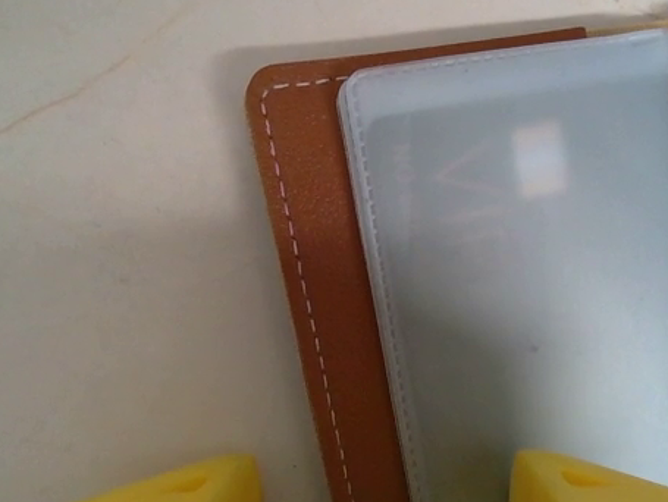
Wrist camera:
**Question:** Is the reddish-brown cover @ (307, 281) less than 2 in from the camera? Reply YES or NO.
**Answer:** NO

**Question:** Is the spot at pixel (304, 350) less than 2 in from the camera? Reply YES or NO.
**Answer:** NO

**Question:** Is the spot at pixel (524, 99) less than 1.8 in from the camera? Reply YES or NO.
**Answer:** NO

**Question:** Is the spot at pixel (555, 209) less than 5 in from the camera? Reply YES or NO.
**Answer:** YES

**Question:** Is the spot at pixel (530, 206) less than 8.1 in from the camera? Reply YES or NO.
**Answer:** YES

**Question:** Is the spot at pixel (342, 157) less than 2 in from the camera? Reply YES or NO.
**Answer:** NO

